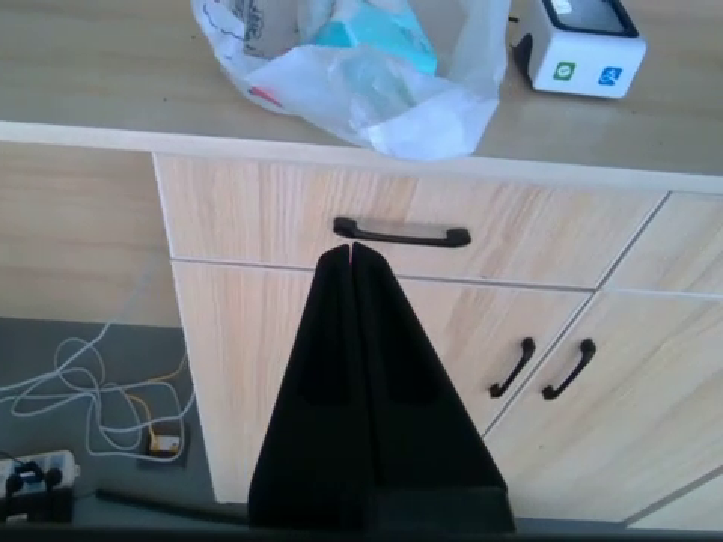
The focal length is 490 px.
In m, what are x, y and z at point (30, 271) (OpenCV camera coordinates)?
(-0.835, 0.002, 1.189)

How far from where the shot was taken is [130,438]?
45.88 inches

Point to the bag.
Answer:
(347, 76)

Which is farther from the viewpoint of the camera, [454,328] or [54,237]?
[54,237]

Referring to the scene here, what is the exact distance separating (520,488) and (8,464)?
1112 mm

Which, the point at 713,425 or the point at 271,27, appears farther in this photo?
the point at 713,425

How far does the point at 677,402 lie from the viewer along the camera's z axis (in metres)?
0.709

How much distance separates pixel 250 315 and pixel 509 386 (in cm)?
34.9

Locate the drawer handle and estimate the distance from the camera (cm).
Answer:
(402, 234), 48.6 cm

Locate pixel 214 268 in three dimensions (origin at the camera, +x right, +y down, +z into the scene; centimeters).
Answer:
(-15.3, -0.1, 51.0)

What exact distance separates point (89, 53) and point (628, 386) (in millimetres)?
727

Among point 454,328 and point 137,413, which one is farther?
point 137,413

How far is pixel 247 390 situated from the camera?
673mm

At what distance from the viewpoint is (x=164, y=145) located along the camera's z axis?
0.389m

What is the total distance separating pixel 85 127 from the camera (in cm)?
36.7

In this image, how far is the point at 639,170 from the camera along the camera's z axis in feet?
1.364

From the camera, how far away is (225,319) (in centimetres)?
55.8

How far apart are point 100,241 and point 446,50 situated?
96.1cm

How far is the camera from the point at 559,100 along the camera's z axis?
1.592 feet
